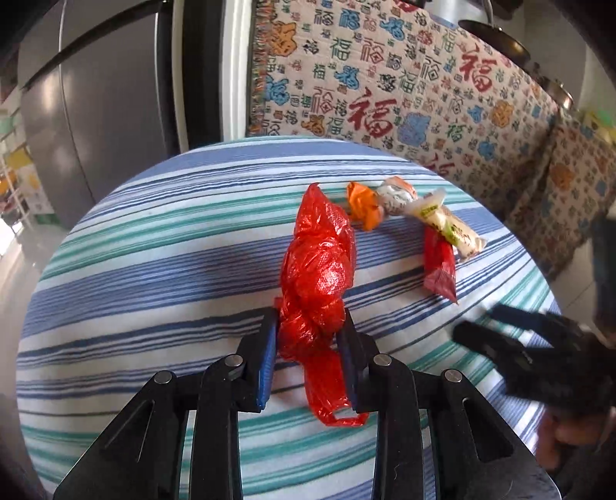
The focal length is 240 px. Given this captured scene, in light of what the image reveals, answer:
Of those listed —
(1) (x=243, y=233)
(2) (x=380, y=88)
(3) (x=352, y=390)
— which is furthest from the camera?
(2) (x=380, y=88)

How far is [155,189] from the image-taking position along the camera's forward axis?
0.236 metres

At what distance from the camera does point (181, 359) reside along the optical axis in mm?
127

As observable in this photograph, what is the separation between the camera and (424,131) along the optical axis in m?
0.516

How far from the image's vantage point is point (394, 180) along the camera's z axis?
0.245 meters

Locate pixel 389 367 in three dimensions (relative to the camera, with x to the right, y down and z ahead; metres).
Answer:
(0.029, 0.039, 0.072)

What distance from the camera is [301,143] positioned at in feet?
1.168

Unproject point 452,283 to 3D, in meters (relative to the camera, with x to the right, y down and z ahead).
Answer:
(0.124, 0.025, 0.173)

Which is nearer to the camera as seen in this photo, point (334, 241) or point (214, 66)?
point (334, 241)

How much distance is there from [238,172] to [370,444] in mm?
300

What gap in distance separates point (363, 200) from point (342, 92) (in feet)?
1.320

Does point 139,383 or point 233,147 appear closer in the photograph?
point 139,383

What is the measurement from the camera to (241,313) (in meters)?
0.156

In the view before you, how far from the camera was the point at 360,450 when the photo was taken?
104 mm

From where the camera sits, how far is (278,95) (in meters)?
0.468

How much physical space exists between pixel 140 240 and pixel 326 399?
20.2cm

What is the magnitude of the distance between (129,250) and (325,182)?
230 mm

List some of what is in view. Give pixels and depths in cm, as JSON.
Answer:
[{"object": "red sachet", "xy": [439, 265], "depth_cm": 17.8}, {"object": "red plastic bag", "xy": [317, 270], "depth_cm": 11.1}, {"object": "striped tablecloth", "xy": [153, 250], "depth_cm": 18.0}, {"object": "pale snack packet", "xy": [454, 230], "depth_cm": 18.6}]
